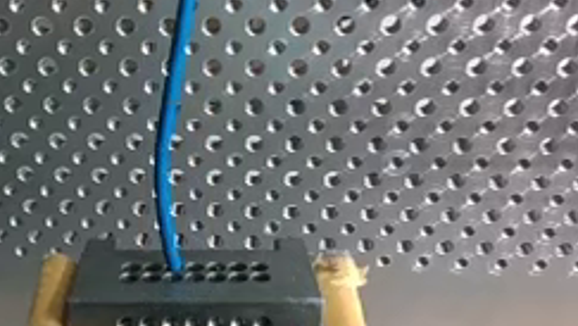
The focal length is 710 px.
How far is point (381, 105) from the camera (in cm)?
34.3
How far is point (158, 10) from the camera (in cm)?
32.6
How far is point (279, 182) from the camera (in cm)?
36.4
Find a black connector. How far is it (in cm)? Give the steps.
Position in the image: (193, 298)
Opposite edges: (67, 302), (317, 298)
Span in the image = √((317 - 67)² + (302 - 298)²) = 250 px
Physical span ≈ 4.2 cm
Depth = focal length × physical span / span in the image = 710 × 4.2 / 250 = 11.9 cm
